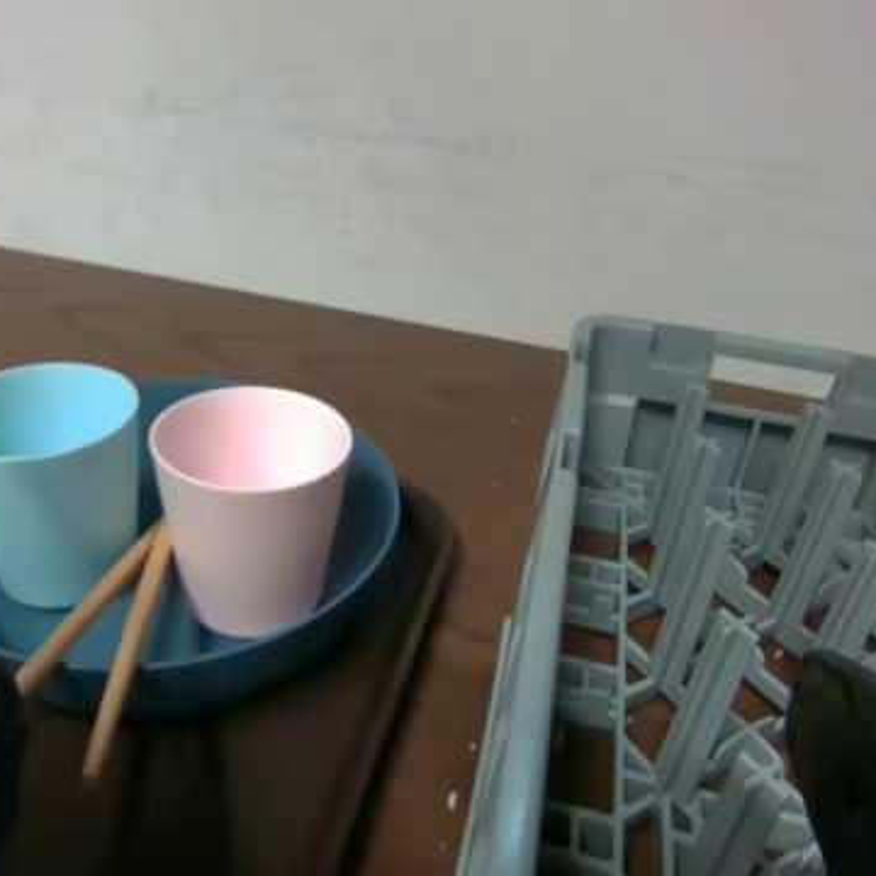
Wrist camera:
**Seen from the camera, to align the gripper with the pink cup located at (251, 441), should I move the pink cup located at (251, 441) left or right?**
right

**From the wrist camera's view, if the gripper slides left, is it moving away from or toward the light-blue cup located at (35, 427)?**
toward

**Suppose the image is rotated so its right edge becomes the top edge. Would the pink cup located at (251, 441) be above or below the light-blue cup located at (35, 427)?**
above

